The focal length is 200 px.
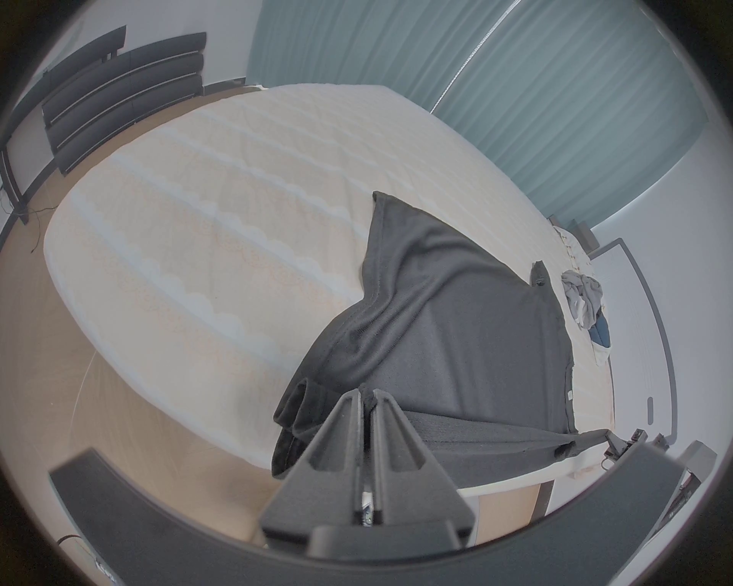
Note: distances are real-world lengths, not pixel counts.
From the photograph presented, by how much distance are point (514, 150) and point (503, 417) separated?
173.2cm

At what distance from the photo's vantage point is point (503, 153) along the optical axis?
1070 millimetres

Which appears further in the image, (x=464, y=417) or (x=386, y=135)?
(x=386, y=135)

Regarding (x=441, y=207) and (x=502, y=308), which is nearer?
(x=502, y=308)

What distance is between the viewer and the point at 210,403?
3.85 inches

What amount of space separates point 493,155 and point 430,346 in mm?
1676

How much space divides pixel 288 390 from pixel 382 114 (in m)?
0.700

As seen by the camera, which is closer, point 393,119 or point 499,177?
point 393,119

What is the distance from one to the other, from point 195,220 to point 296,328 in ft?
0.448

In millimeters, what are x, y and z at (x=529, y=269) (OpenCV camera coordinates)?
(414, -61, 407)

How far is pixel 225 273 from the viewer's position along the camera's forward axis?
135 mm

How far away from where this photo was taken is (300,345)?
140mm

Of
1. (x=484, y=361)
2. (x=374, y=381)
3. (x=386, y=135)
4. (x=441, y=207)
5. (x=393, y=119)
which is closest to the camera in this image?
(x=374, y=381)

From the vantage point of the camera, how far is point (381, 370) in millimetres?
156

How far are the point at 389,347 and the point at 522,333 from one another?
25.1 cm

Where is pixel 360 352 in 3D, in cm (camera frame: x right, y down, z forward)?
(-0.3, 4.7, 15.3)

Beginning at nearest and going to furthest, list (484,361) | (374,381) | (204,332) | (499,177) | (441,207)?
(204,332) < (374,381) < (484,361) < (441,207) < (499,177)

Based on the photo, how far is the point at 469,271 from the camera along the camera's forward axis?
25.4cm

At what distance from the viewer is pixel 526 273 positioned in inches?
15.15

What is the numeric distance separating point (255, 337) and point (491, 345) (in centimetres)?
25.8

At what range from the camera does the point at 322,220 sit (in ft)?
0.650

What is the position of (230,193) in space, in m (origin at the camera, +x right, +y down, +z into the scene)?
(-0.136, -0.102, 0.165)

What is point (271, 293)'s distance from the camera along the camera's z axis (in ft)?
0.479
